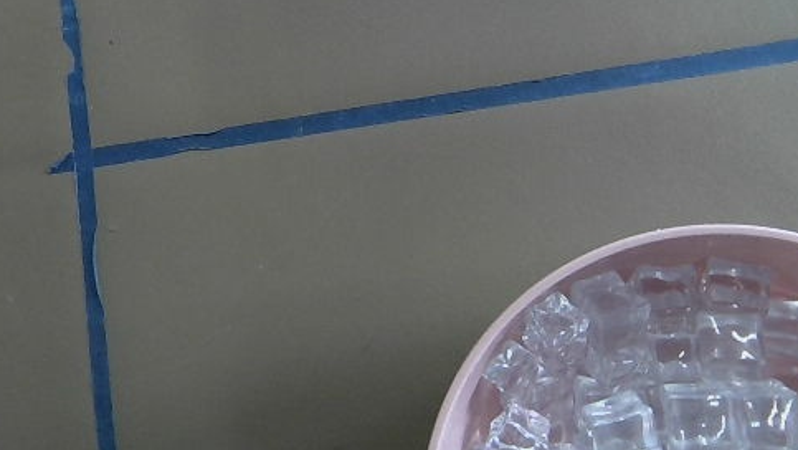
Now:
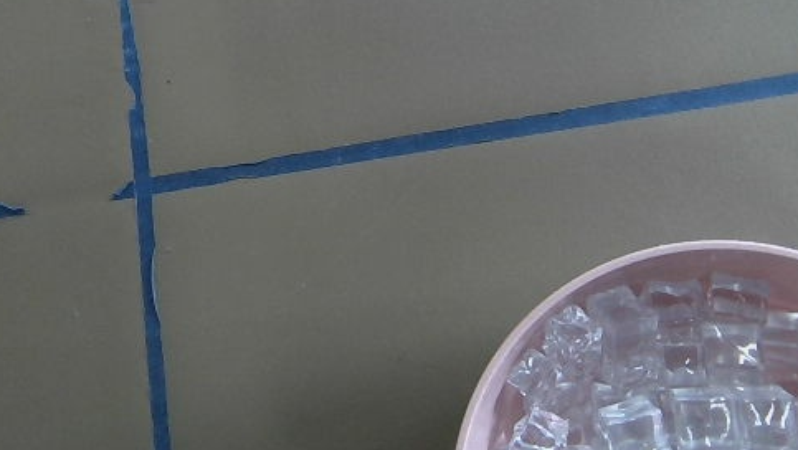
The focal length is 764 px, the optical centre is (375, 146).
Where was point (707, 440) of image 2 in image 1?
[701, 440]
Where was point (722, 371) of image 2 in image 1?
[719, 365]
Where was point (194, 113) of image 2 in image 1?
[140, 77]
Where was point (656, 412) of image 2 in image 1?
[647, 411]
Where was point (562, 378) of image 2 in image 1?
[544, 372]
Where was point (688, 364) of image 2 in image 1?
[681, 358]
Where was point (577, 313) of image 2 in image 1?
[561, 301]
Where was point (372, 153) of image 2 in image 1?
[337, 123]
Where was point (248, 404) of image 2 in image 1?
[200, 396]
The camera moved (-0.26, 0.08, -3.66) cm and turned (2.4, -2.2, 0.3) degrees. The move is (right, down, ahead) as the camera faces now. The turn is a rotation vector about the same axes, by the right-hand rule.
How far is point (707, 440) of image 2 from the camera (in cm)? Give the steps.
Match in image 1: (701, 440)
Lens distortion: small
With the camera's turn undone = (701, 440) rotated by (-2.4, 2.2, -0.3) degrees = (744, 481)
Shift in y = 481 - 440 = 41 px
Pixels from centre = 481 - 146 = 335 px
Depth = (focal length · move down - pixels from centre · move ahead) / shift = (764 · 0.08 - 335 · (-3.66)) / 41 = (61.12 - (-1226.1)) / 41 = 1287.22 / 41 = 31.4 cm
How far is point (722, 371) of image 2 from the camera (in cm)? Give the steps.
Match in image 1: (719, 365)
Lens distortion: small
With the camera's turn undone = (719, 365) rotated by (-2.4, 2.2, -0.3) degrees = (761, 403)
Shift in x = 761 - 722 = 39 px
Pixels from centre = 761 - 375 = 386 px
Depth = (focal length · move right - pixels from centre · move ahead) / shift = (764 · (-0.26) - 386 · (-3.66)) / 39 = (-198.64 - (-1412.76)) / 39 = 1214.12 / 39 = 31.1 cm
